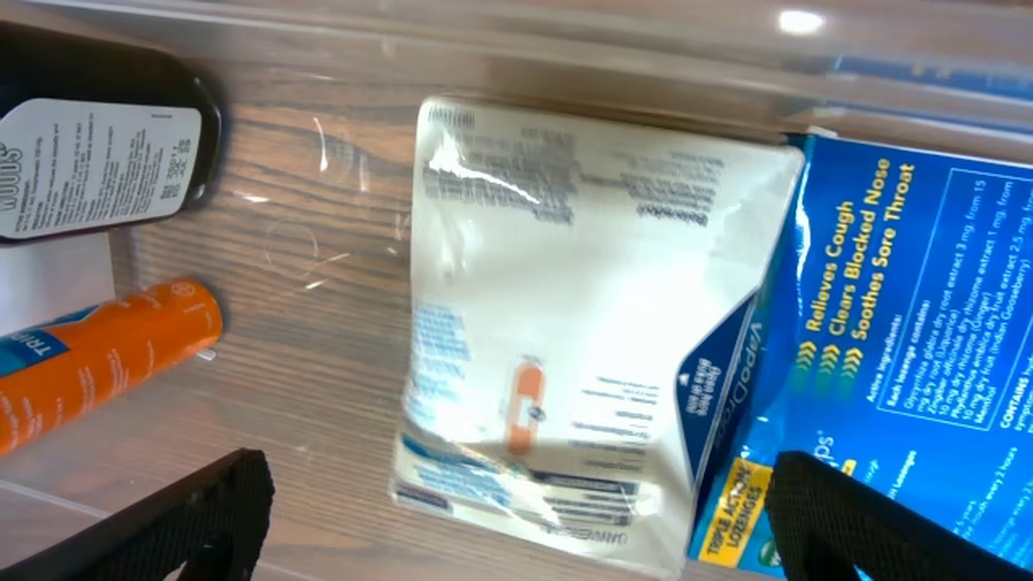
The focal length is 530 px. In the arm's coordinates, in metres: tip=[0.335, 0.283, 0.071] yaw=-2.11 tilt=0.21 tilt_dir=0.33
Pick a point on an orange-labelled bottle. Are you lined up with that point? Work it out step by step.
Orange-labelled bottle: at (81, 357)
Going straight down, the gripper lands at: (536, 387)
Offset right in the image ≈ -0.125 m
Offset up in the image ≈ 0.001 m
Image right, in the arm's axes = (cos(yaw), sin(yaw)) = (cos(-2.11), sin(-2.11)) = (-0.513, -0.858)
Image up, in the arm's axes = (-sin(yaw), cos(yaw)) = (0.858, -0.513)
Move = offset right · image right + offset up · image up = -0.125 · (-0.513, -0.858) + 0.001 · (0.858, -0.513) = (0.065, 0.107) m
New position = tip + move = (0.335, 0.283) + (0.065, 0.107) = (0.400, 0.390) m
Distance to move = √(0.065² + 0.107²) = 0.125 m
Lined up (within 0.02 m)? 0.125 ≥ 0.02, so no
